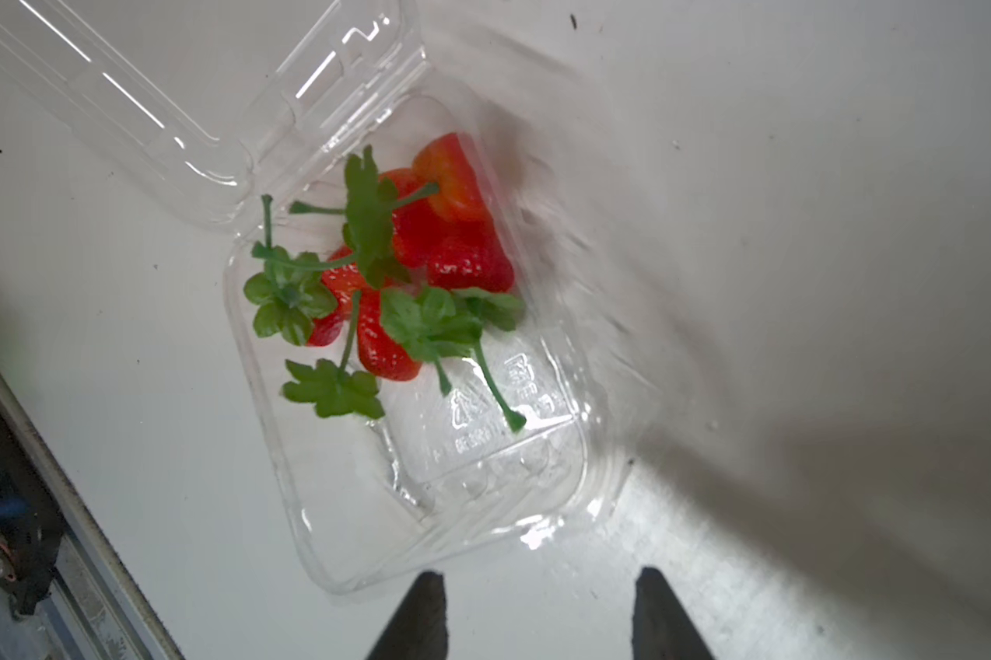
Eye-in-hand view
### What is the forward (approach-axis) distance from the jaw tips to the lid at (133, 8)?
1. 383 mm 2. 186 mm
2

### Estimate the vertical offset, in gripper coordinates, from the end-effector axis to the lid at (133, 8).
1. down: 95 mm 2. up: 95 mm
2

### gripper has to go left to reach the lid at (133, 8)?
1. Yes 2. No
1

